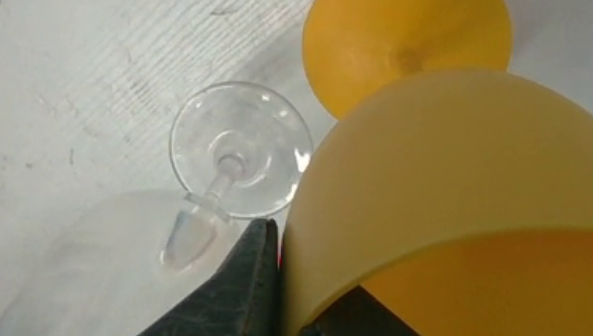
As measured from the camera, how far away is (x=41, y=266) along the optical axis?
1.200 ft

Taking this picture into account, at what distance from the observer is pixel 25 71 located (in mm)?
320

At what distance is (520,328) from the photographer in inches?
5.32

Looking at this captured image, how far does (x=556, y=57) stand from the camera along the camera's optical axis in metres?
0.284

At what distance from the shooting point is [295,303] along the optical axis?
97 millimetres

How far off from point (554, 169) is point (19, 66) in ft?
0.940

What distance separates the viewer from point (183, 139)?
32.4cm

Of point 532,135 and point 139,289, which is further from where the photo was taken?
point 139,289

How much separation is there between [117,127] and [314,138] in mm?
95

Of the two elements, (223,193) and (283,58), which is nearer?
(283,58)

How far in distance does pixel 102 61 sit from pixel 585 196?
0.866ft

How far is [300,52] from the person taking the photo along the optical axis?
29.8cm

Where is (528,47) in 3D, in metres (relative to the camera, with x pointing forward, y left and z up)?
(0.283, -0.098, 0.051)

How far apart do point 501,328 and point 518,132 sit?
0.052 meters

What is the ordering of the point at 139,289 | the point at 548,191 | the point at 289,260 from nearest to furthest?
the point at 548,191 < the point at 289,260 < the point at 139,289

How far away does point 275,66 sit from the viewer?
11.89 inches

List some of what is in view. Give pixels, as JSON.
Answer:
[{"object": "orange glass", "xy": [514, 210]}]

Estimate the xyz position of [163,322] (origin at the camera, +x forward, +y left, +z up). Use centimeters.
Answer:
(8.7, 1.7, -2.0)
